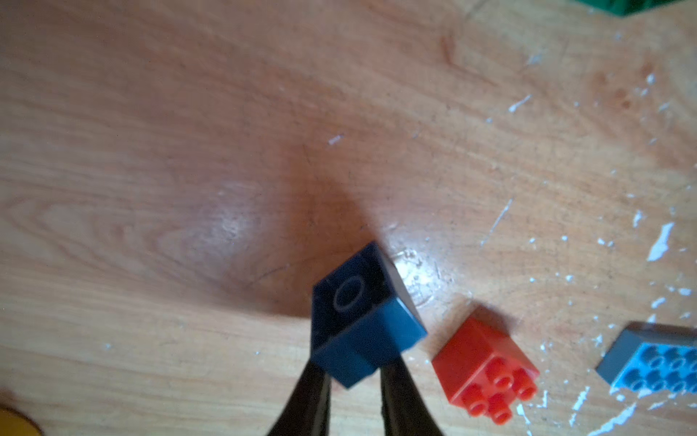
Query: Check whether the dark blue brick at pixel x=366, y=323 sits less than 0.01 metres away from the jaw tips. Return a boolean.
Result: false
